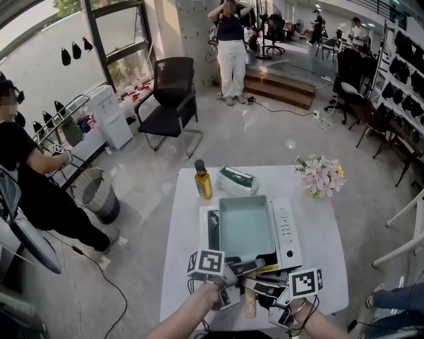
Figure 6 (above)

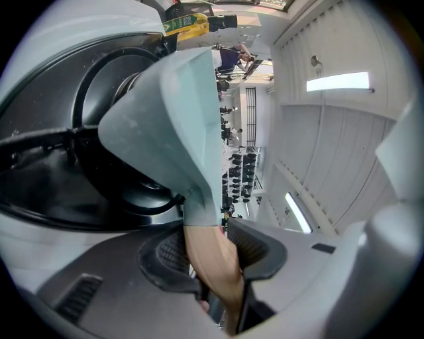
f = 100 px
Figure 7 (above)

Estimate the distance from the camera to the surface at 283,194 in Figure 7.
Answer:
About 2.86 m
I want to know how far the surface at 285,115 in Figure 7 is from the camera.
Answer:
About 2.42 m
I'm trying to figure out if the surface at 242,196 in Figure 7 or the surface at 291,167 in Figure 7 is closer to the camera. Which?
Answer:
The surface at 291,167 in Figure 7
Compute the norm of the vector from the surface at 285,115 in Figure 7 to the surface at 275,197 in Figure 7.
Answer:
About 2.87 m
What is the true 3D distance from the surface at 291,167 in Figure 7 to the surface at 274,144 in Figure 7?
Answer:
About 0.99 m
